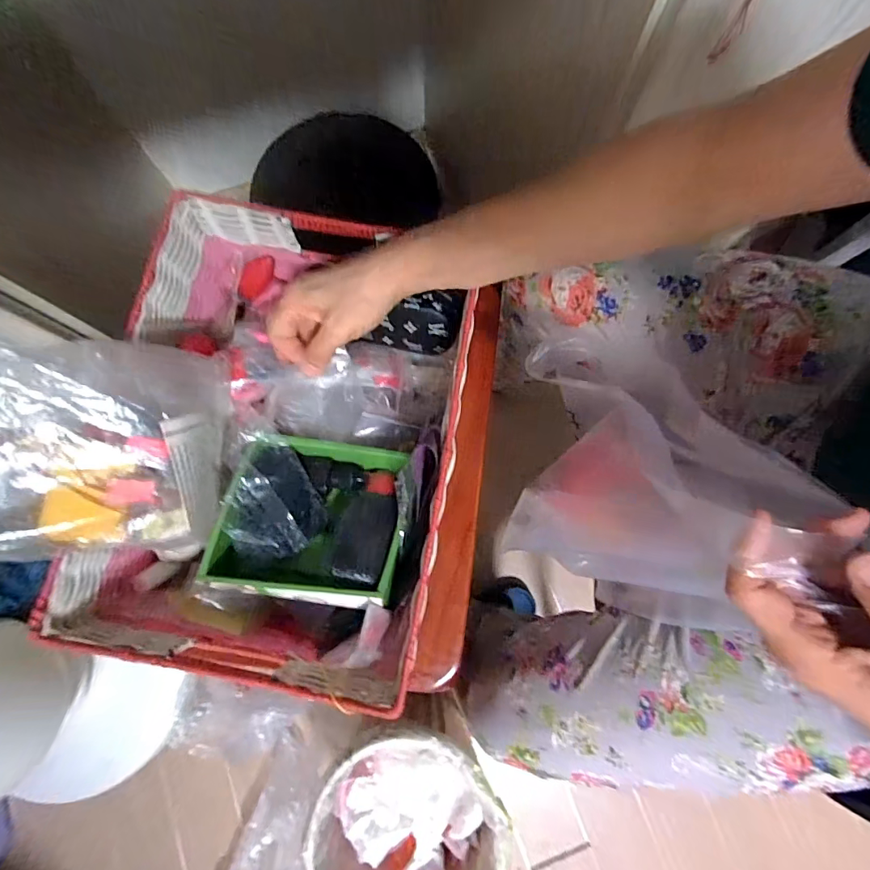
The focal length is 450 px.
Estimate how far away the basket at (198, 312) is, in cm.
37.9
